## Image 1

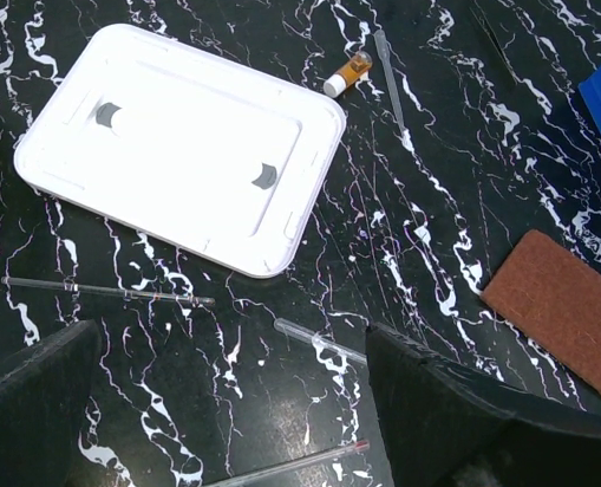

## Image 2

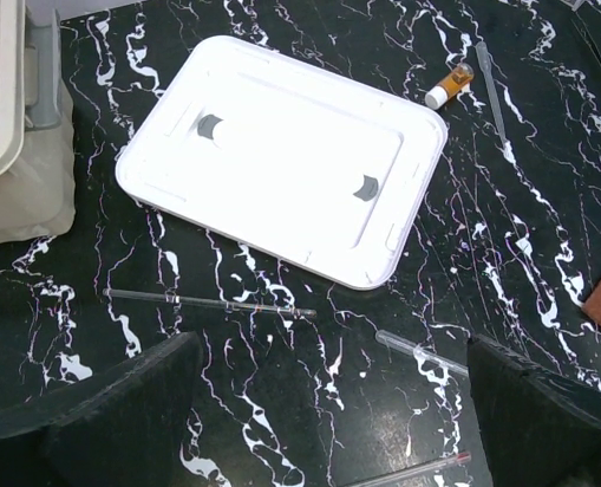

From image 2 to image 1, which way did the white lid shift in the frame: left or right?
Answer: Left.
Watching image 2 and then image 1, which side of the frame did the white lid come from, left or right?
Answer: Right.
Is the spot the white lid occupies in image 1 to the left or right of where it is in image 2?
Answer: Left.
